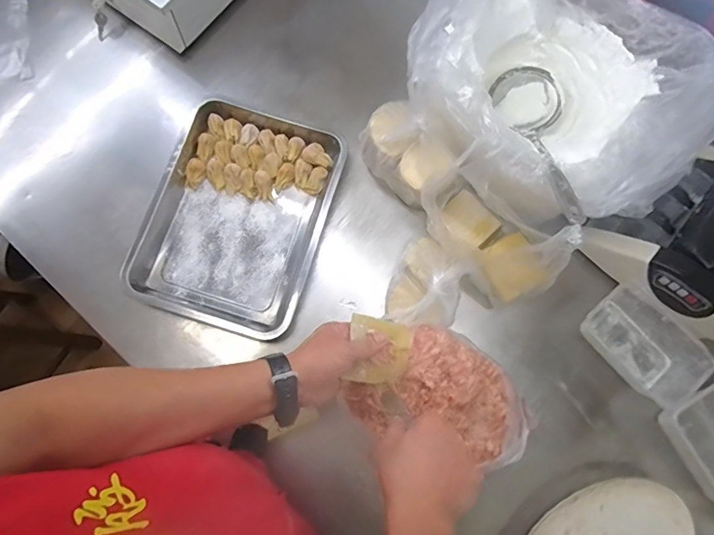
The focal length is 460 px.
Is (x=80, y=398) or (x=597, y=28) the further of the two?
(x=597, y=28)

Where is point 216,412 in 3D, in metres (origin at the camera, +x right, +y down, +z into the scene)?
(-0.137, 0.141, 0.442)

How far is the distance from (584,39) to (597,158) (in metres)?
0.186

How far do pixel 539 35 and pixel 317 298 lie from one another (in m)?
0.487

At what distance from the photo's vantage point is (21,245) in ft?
2.310

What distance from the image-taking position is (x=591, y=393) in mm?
715

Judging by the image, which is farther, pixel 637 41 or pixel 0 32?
pixel 0 32

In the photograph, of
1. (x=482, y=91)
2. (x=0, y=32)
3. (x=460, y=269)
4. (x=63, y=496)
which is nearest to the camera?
(x=63, y=496)

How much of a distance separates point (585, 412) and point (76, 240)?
2.731 ft

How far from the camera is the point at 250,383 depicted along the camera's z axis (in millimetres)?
464

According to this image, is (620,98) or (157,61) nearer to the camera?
(620,98)

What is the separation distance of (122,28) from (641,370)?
1.016m

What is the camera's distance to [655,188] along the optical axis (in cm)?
57.2

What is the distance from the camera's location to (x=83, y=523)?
275 millimetres

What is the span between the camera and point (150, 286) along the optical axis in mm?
683

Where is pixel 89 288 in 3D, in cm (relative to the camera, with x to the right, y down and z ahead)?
(-42.4, 3.3, 71.0)

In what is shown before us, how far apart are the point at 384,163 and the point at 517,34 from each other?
246 mm

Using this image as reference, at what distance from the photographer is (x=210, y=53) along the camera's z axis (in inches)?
30.55

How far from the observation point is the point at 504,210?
0.614 m

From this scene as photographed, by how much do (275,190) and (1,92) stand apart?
1.637 ft

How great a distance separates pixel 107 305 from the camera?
27.93 inches

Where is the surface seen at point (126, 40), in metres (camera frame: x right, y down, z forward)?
(-0.406, -0.400, 0.794)

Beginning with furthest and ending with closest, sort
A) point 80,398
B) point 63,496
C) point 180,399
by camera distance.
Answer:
point 180,399 → point 80,398 → point 63,496
